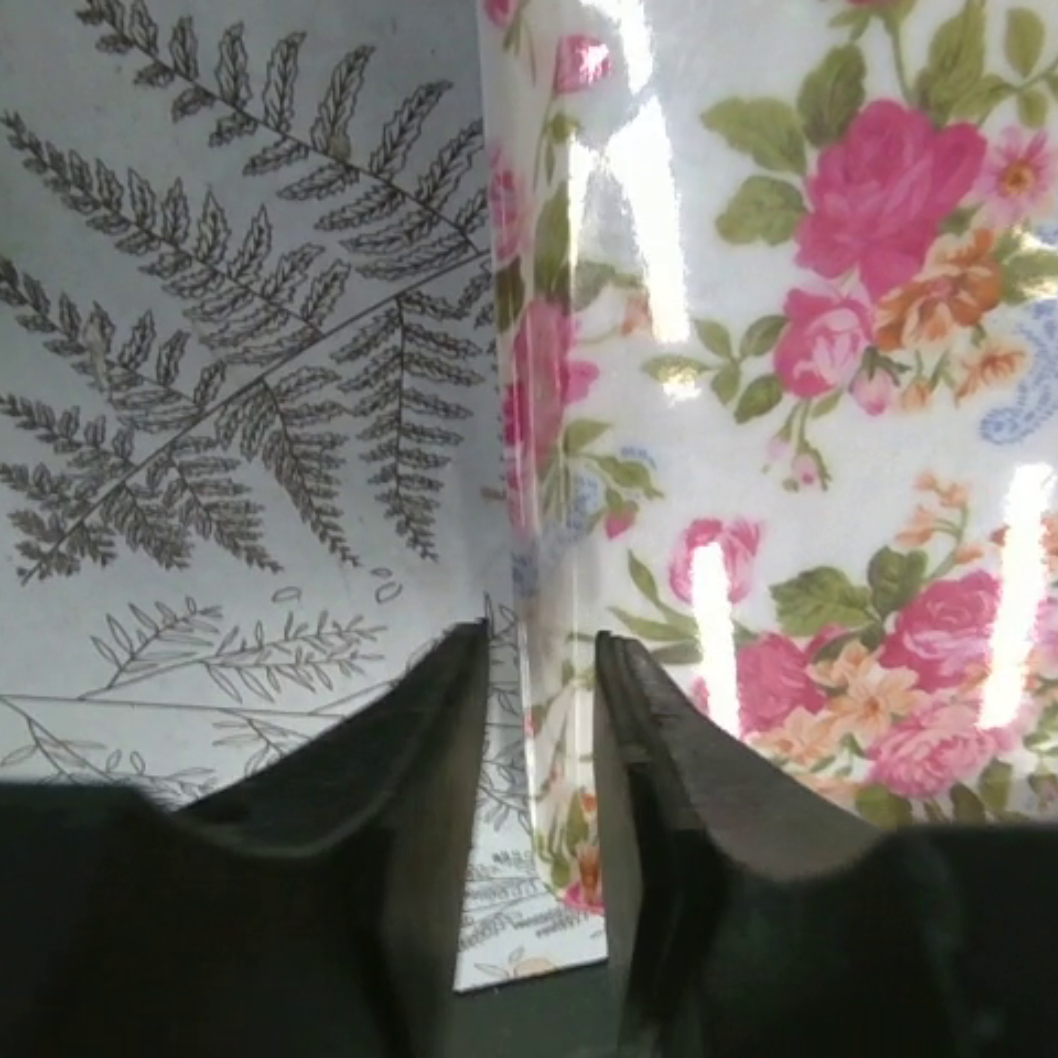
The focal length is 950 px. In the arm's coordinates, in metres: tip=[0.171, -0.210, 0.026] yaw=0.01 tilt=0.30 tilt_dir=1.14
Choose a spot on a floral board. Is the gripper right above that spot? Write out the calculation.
Floral board: pixel (981, 276)
Where the gripper would land: (526, 608)
Gap right in the picture ≈ 0.067 m
Gap up in the picture ≈ 0.054 m
Picture right, in the arm's axes = (cos(yaw), sin(yaw)) = (cos(0.01), sin(0.01)) = (1.000, 0.010)
Picture up, in the arm's axes = (-sin(yaw), cos(yaw)) = (-0.010, 1.000)
Move = gap right × picture right + gap up × picture up = 0.067 × (1.000, 0.010) + 0.054 × (-0.010, 1.000) = (0.066, 0.055) m
Goal = tip + move = (0.171, -0.210) + (0.066, 0.055) = (0.237, -0.155) m
Length of the move = √(0.066² + 0.055²) = 0.086 m
Lined up (within 0.02 m)? 0.086 ≥ 0.02, so no
